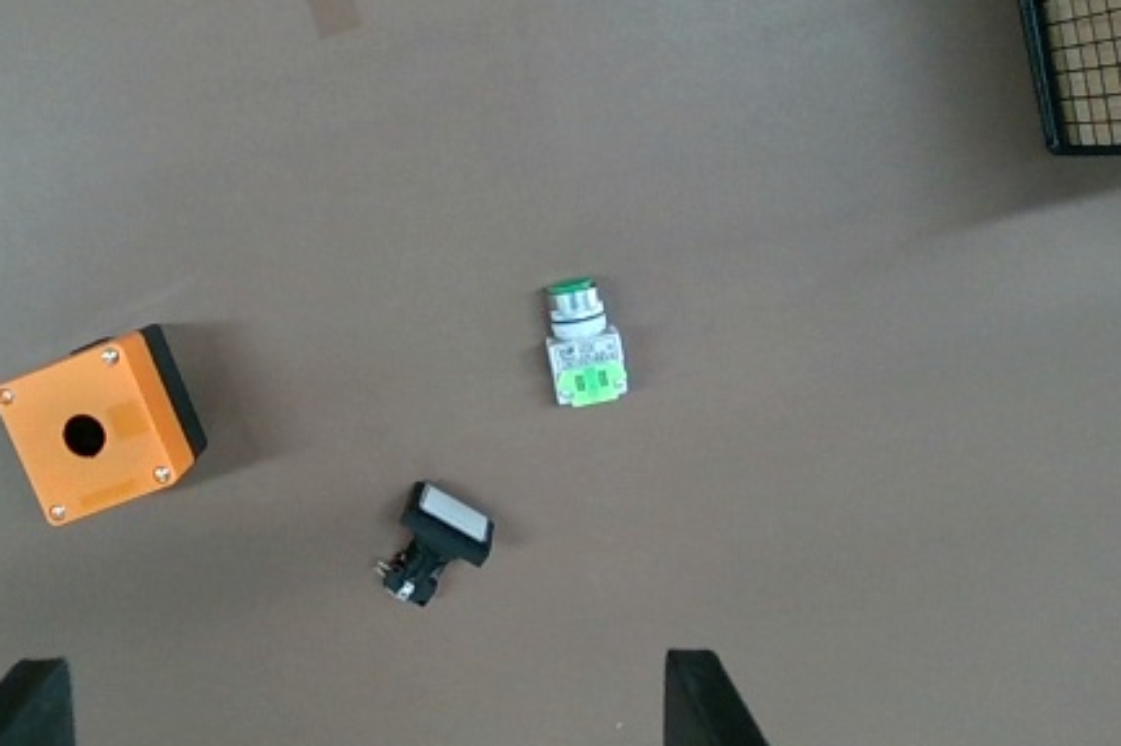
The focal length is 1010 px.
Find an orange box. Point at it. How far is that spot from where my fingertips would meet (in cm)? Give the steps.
Where the fingertips would meet: pixel (374, 678), depth ≈ 16.4 cm
Orange box: pixel (104, 428), depth ≈ 49.6 cm
Forward = object depth - fingertip depth = 49.6 - 16.4 = 33.2 cm
Right of the fingertips ≈ -15.4 cm
Down from the fingertips ≈ 0.2 cm
Distance = √(forward² + right² + down²) = √(33.2² + (-15.4)² + 0.2²) = 36.6 cm
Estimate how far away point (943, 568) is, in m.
0.559
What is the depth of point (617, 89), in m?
0.528
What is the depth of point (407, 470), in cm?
56.0
